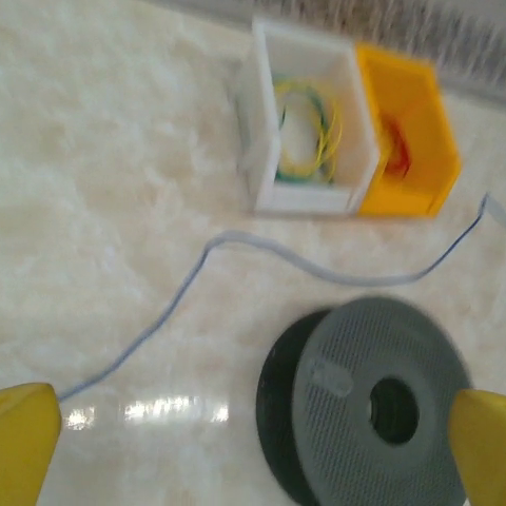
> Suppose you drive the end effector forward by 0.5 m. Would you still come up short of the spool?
no
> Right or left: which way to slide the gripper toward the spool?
right
